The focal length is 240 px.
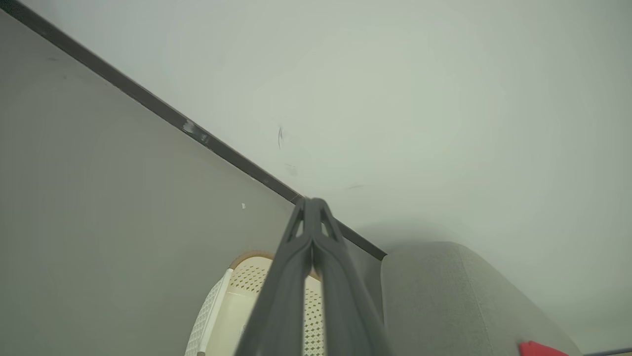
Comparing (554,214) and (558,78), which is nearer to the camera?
(558,78)

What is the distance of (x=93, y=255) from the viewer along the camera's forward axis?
0.368m

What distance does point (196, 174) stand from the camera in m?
0.576

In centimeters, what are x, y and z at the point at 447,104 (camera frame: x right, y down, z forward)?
(27.4, -14.3, 49.5)

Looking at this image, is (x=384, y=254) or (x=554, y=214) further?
(x=384, y=254)

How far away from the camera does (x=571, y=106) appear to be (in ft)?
1.495

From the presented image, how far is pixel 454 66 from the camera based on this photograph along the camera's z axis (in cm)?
44.8

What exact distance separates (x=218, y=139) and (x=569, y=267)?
3.909 feet

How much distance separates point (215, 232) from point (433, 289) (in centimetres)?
50.1

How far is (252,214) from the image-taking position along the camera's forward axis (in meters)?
0.623

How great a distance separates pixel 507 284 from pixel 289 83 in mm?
733

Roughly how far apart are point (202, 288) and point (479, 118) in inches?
25.86

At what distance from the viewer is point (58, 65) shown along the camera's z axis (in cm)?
48.3

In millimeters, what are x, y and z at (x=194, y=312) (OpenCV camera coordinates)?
(-217, 249, 422)

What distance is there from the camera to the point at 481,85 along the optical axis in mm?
462

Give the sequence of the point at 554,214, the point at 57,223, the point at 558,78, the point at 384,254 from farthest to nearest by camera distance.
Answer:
the point at 384,254
the point at 554,214
the point at 558,78
the point at 57,223

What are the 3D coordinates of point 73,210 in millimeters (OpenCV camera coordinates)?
(-403, 62, 380)

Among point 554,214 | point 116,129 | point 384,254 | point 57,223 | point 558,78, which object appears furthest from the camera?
point 384,254

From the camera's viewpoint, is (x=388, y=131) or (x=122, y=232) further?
(x=388, y=131)

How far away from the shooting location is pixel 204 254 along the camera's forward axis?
48.8 cm

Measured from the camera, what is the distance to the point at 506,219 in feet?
2.205

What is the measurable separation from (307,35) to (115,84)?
474 mm

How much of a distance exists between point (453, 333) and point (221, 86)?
27.62 inches
